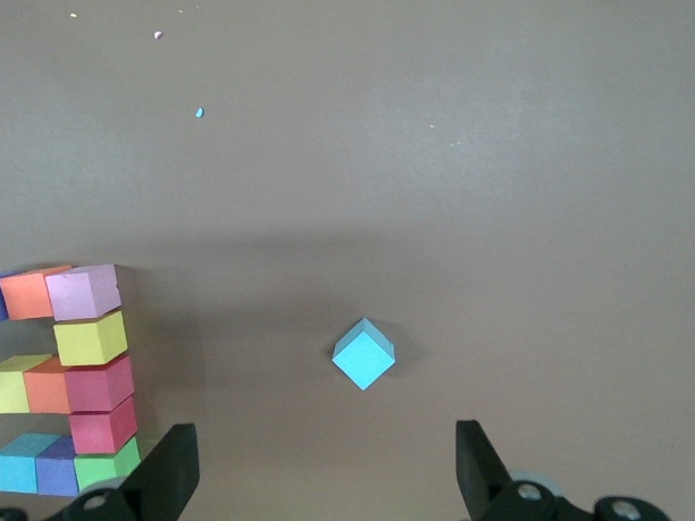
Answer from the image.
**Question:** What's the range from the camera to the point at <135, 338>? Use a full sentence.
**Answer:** Seen from the camera, the point at <135, 338> lies at a depth of 0.652 metres.

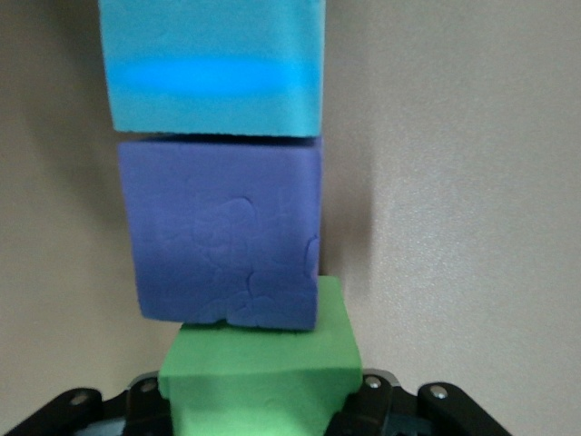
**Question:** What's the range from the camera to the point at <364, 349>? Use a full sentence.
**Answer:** Seen from the camera, the point at <364, 349> lies at a depth of 0.181 metres.

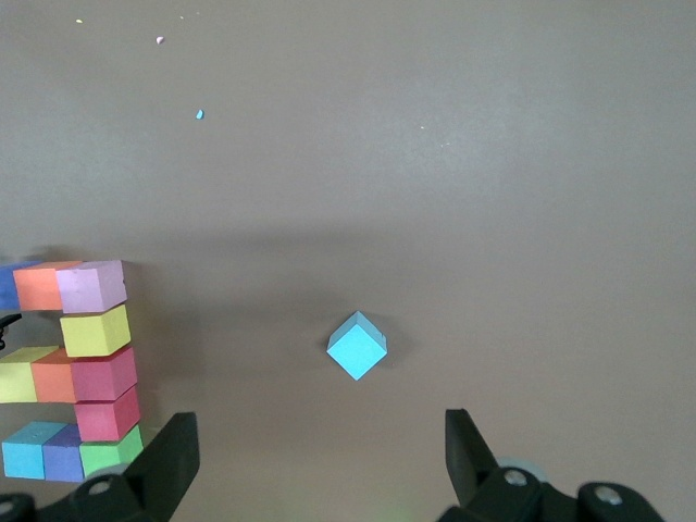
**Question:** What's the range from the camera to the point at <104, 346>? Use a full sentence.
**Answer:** Seen from the camera, the point at <104, 346> lies at a depth of 0.590 metres.

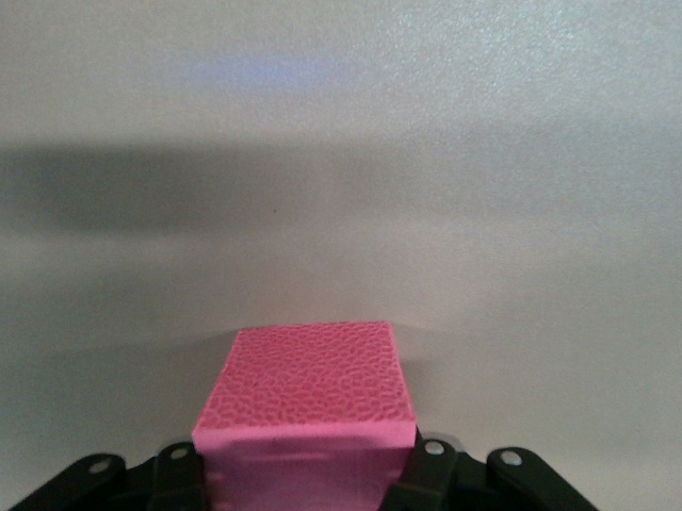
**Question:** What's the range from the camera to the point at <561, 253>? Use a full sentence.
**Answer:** Seen from the camera, the point at <561, 253> lies at a depth of 0.154 metres.

